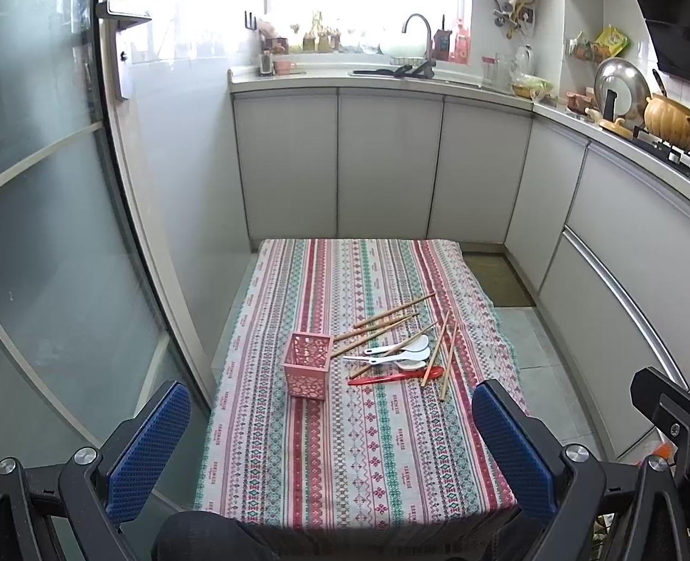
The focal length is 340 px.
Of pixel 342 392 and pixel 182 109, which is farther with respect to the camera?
pixel 182 109

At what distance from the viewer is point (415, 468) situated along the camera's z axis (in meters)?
0.479

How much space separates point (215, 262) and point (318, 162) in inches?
22.33

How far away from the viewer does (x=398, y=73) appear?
43.14 inches

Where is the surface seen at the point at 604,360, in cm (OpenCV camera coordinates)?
(79.8, 23.8, 77.7)

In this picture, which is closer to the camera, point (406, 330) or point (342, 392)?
point (342, 392)

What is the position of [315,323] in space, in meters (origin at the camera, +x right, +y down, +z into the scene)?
(-0.065, 0.096, 0.744)

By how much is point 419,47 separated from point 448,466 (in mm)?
1622

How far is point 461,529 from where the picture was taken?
0.447 meters

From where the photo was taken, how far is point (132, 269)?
16.86 inches

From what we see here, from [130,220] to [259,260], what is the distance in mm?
538

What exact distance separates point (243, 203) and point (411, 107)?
31.75 inches

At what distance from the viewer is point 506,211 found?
1.408 m

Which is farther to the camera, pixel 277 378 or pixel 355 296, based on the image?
pixel 355 296

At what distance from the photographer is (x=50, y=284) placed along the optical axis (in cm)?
24.7

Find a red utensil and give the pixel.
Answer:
(388, 379)

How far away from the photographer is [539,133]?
109.9 centimetres

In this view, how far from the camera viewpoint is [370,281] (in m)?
0.869

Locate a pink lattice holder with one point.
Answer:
[308, 365]

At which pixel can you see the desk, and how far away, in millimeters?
[399,464], 486 millimeters
